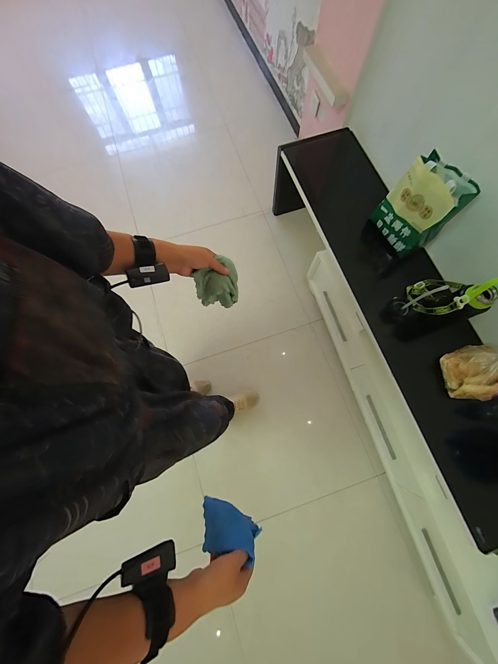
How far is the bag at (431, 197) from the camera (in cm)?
89.1
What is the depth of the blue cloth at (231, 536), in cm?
45.3
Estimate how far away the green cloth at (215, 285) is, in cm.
57.5
